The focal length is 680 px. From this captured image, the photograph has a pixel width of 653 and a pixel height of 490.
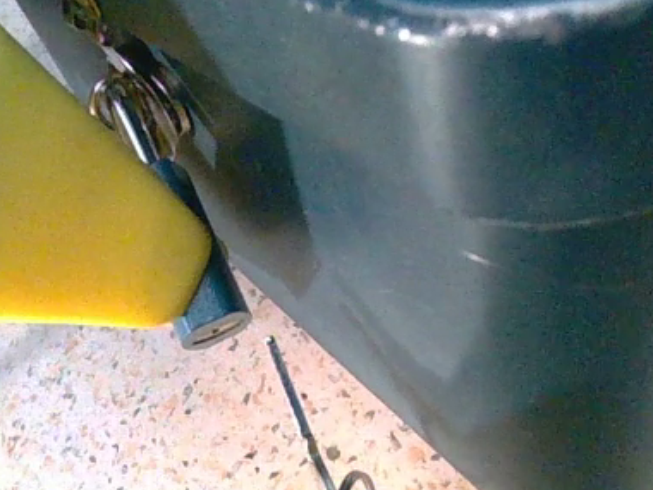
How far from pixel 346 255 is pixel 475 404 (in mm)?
26

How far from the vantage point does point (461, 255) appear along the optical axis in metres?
0.064

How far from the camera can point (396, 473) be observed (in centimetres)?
14.1

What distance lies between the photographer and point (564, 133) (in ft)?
0.148

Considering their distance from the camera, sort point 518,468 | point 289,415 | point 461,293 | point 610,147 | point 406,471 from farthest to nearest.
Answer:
point 289,415
point 406,471
point 518,468
point 461,293
point 610,147

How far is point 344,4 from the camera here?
0.048 metres

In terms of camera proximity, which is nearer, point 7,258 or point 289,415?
point 7,258

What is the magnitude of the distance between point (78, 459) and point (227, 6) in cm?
16.5

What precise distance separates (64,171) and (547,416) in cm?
6.3

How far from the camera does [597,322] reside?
0.062 metres

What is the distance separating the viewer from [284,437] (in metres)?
0.160

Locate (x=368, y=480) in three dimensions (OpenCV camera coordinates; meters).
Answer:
(0.009, 0.051, 0.143)

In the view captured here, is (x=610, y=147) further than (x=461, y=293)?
No

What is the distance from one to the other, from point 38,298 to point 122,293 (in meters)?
0.010

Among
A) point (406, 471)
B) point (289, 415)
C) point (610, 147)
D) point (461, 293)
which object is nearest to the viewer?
point (610, 147)

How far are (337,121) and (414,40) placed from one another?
0.67 inches

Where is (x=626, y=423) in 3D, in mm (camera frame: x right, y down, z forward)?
(35, 21, 76)

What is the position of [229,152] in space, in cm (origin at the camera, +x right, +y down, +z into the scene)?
(-1.5, -1.4, 10.3)

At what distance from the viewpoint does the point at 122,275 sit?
8.7 centimetres

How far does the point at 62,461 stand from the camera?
0.637 ft

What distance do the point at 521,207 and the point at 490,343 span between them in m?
0.024

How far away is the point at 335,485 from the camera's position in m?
0.146
